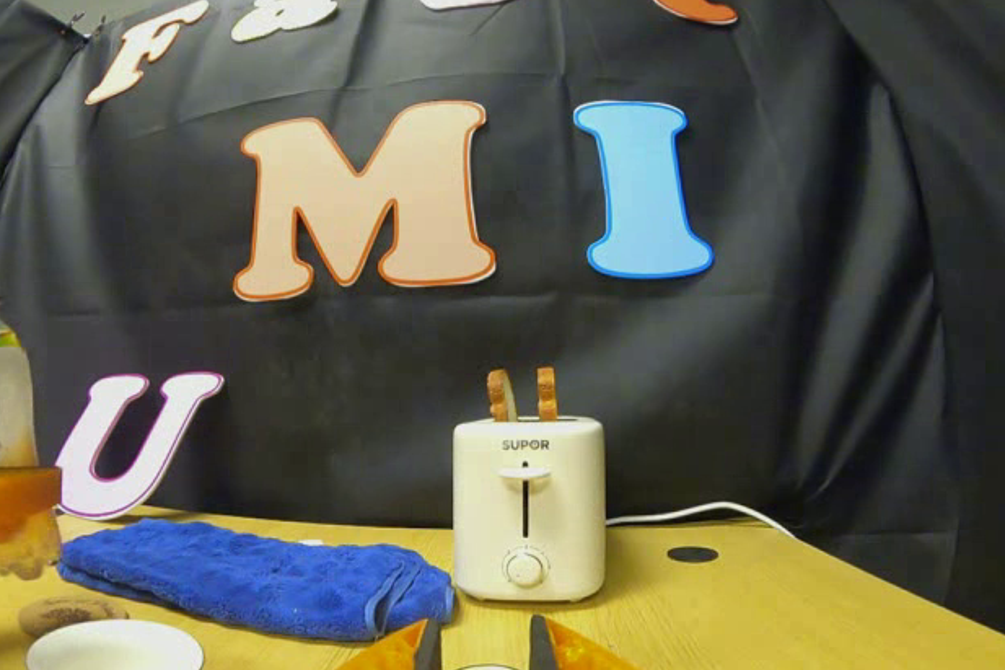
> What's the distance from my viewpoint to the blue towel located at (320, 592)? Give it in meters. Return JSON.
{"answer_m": 0.371}
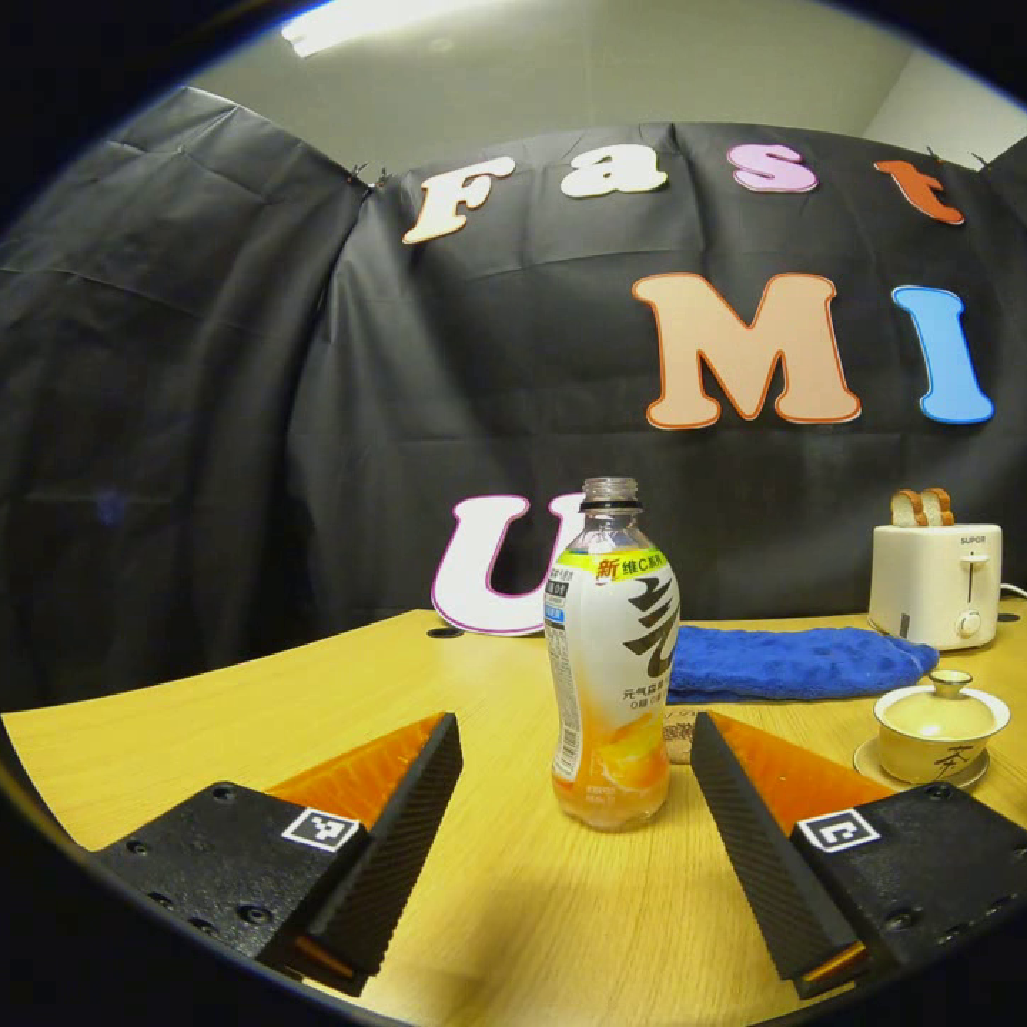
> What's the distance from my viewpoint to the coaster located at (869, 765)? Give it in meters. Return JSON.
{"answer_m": 0.196}
